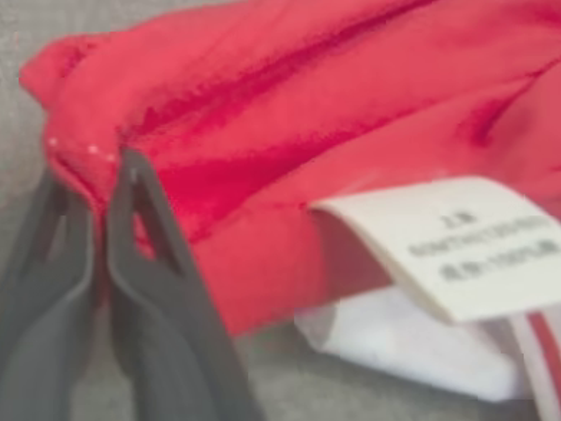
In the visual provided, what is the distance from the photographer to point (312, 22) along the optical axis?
157 mm

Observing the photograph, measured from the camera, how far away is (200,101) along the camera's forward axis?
5.53 inches

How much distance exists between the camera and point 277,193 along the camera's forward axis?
5.47 inches

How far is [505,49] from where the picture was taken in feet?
0.615

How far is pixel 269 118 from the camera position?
0.148 meters

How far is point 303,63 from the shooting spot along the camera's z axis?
0.160 m

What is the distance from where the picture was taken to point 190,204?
0.139 metres

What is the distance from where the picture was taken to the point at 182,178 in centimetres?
13.6
